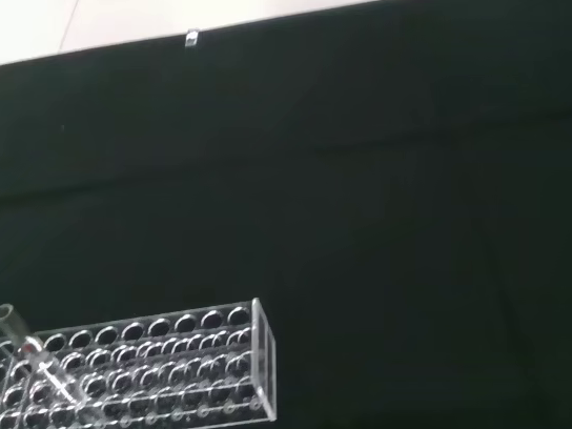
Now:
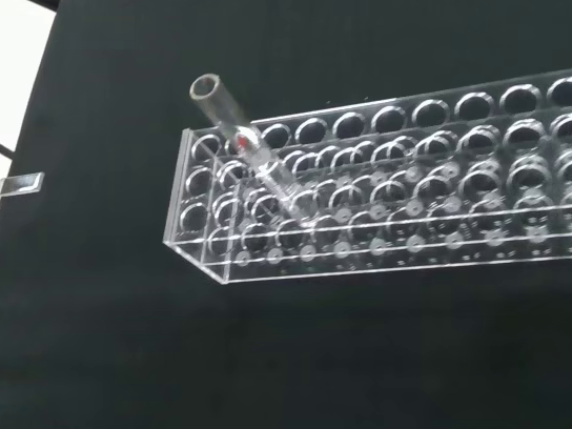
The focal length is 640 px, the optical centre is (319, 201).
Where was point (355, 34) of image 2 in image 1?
[131, 267]
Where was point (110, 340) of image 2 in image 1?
out of view
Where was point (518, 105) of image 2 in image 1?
[211, 323]
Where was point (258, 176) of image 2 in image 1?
[38, 371]
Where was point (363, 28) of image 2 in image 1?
[137, 264]
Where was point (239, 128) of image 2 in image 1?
[26, 338]
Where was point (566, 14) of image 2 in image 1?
[263, 262]
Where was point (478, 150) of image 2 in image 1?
[191, 351]
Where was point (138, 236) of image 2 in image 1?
out of view
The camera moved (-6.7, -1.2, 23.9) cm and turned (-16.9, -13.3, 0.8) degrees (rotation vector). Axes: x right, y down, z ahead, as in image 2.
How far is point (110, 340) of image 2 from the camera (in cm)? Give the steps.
In image 1: out of view, so can't triangulate
Depth ≈ 44.9 cm
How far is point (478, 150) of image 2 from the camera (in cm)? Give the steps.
In image 1: (191, 351)
Lens distortion: small
Without the rotation = (191, 351) rotated by (16.9, 13.3, -0.8) degrees = (344, 158)
Shift in x = 344 − 478 = -134 px
Pixels from centre = 344 − 319 = 25 px
Depth = (focal length × move right − pixels from centre × move ahead) ÷ shift = (640 × (-6.7) − 25 × 23.9) ÷ (-134) = (-4288 − 597.5) ÷ (-134) = -4885.5 ÷ (-134) = 36.5 cm
